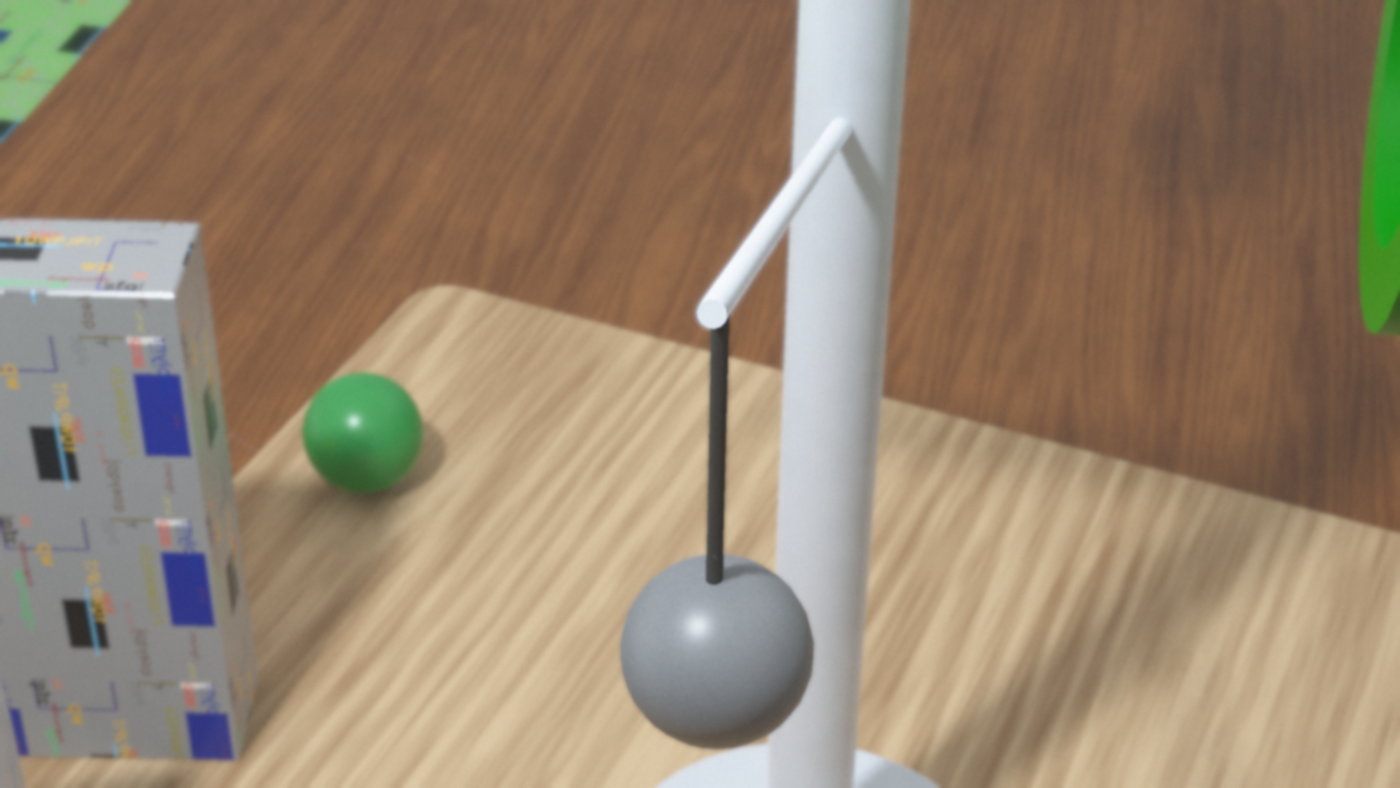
Give me the depth of the ball seen at (x=717, y=653). [millimetres] A rough figure will do. Return JSON.
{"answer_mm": 432}
Give me the depth of the point at (x=829, y=464). [millimetres] A rough figure will do. Return JSON.
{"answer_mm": 611}
Give me the depth of the point at (x=130, y=355). [millimetres] A rough figure will do. Return JSON.
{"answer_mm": 681}
Give me the depth of the point at (x=181, y=718). [millimetres] A rough figure will do. Return JSON.
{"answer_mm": 764}
